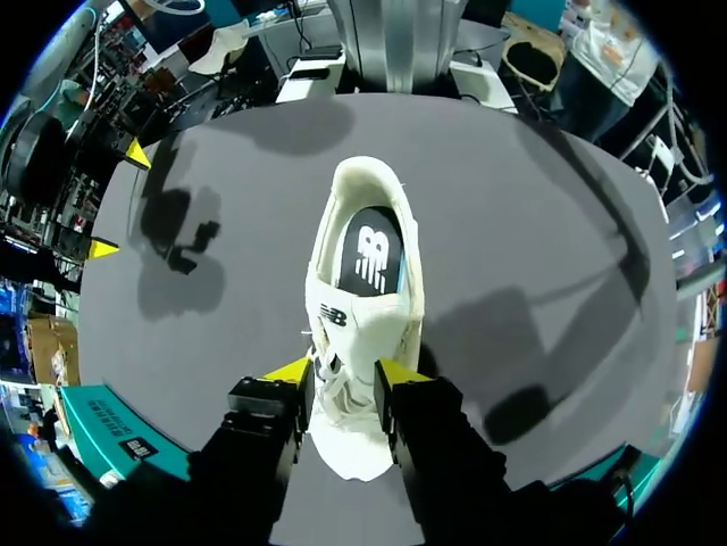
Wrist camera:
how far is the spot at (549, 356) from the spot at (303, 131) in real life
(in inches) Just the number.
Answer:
18.0
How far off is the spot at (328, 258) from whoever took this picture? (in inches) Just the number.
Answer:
7.8
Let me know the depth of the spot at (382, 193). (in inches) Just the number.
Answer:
7.3
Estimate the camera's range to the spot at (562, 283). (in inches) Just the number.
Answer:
8.8
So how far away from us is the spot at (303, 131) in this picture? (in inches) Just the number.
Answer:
12.4
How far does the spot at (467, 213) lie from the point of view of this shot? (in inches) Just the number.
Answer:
10.2
